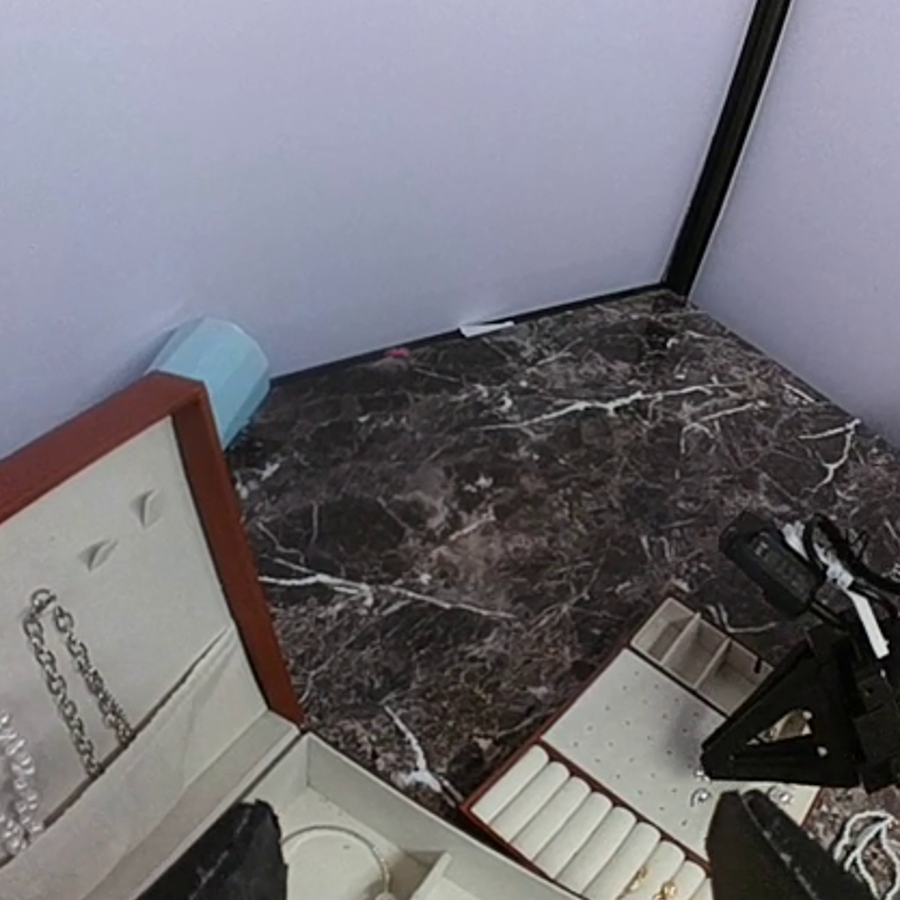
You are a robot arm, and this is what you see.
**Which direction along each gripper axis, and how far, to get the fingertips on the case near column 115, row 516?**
0.124m to the left, 0.024m down, 0.130m forward

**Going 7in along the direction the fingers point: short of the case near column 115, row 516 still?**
no

